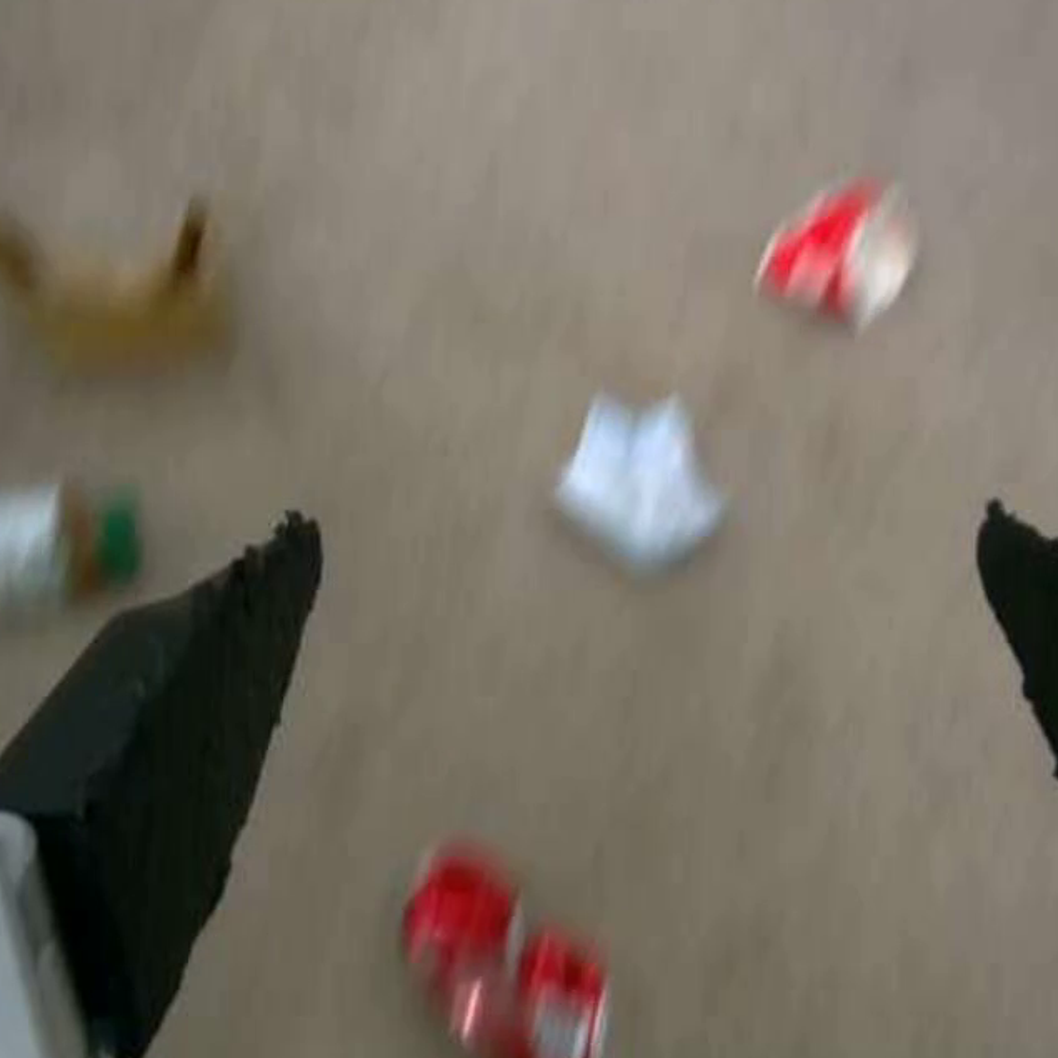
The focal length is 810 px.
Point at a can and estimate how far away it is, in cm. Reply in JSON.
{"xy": [505, 960], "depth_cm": 42.4}
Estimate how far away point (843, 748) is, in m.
0.568
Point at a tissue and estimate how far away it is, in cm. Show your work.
Pixel: (638, 485)
Edges: (597, 397), (665, 565)
Apparent span = sqrt((665 - 597)**2 + (565 - 397)**2) = 181 px
True span ~ 13.8 cm
Distance from the camera = focal length * true span / apparent span = 810 * 13.8 / 181 = 61.8 cm
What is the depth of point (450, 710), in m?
0.539
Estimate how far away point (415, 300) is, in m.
0.699
